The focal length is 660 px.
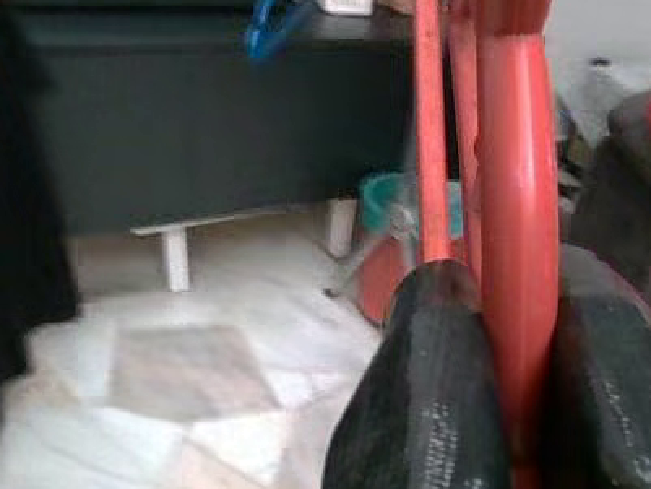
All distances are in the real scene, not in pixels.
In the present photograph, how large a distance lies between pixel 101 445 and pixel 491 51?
113.9 centimetres

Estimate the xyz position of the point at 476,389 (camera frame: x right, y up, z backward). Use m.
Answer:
(0.014, -0.014, -0.061)

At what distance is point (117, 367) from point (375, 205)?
0.569m

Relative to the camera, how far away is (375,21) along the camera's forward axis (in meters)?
1.339

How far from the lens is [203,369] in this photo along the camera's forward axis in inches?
49.51

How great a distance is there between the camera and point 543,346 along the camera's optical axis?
0.227ft

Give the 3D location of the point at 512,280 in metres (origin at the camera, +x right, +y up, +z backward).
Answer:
(0.020, -0.004, -0.070)

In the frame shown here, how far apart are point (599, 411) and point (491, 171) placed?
1.16 inches

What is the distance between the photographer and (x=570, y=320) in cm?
6.8

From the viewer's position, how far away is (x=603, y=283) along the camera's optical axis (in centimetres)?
7.3

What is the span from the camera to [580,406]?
0.059m

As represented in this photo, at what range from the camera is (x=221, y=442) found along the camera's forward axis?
43.70 inches

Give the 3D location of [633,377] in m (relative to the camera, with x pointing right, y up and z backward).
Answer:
(0.029, -0.012, -0.059)

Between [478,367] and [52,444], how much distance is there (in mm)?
1162

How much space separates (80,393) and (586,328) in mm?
1237

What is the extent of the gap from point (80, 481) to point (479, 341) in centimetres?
109.4

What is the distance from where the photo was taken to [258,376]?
125.3 cm

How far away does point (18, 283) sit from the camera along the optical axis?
927 millimetres
